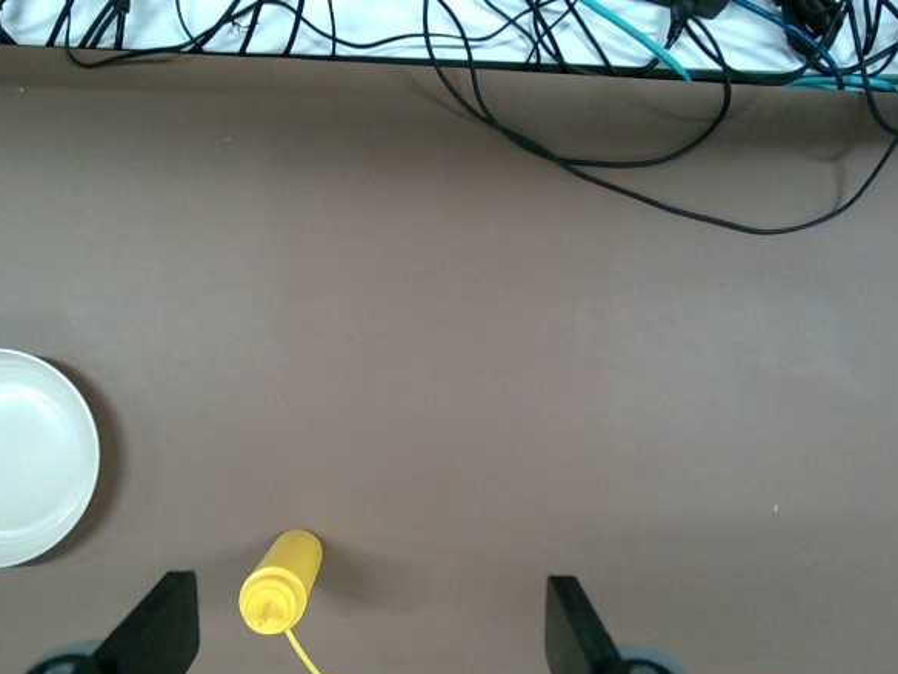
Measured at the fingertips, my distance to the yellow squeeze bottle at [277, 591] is 28.4 cm.
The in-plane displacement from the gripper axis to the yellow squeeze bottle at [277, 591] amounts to 8.5 cm left and 12.3 cm down.
